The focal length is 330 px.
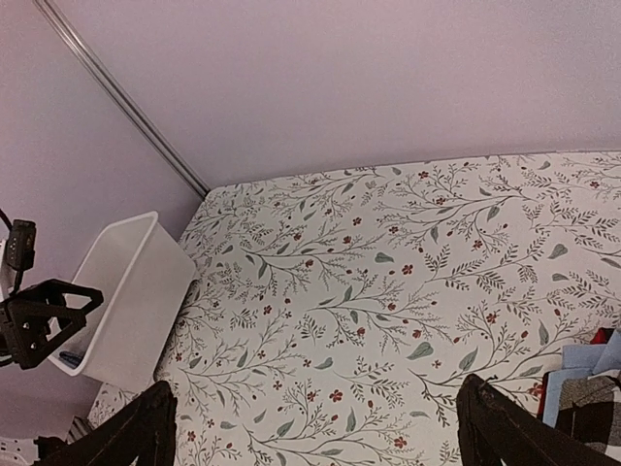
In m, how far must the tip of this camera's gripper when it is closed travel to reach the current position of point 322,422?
0.34

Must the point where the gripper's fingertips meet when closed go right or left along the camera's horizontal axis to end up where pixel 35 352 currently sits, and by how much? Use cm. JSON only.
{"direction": "left", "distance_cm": 26.4}

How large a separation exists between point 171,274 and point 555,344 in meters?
0.63

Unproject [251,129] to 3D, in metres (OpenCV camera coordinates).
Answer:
(-0.132, -0.221, 0.692)

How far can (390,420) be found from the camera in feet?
1.10

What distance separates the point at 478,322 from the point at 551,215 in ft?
0.64

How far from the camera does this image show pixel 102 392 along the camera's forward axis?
0.59 metres

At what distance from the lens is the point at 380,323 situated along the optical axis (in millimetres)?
425

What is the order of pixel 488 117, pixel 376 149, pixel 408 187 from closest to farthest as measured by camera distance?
pixel 488 117, pixel 408 187, pixel 376 149

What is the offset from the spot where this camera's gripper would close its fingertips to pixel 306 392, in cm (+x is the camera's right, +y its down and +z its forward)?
(-1.0, 16.4, 31.5)

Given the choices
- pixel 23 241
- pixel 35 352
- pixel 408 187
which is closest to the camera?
pixel 35 352

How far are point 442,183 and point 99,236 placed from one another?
0.75 metres

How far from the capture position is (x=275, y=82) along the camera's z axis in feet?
1.88

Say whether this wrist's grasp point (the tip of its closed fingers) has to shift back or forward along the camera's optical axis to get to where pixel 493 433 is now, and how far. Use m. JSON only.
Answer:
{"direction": "back", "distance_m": 0.024}

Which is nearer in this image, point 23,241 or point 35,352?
point 35,352

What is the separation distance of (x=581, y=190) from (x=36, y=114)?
106.2cm

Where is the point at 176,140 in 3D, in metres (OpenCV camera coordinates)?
(-0.363, -0.242, 0.810)

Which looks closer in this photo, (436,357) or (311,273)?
(436,357)

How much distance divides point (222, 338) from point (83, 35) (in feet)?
2.56

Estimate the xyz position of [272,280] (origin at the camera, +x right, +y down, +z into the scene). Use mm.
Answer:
(-70, 85, 572)

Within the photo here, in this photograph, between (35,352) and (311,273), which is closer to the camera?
(35,352)

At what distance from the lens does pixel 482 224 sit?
1.441ft

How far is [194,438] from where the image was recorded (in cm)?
42.9

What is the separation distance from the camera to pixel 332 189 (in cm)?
65.2

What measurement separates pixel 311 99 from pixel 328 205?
0.663ft

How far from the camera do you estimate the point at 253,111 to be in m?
0.65

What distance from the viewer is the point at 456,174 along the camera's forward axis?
523 mm
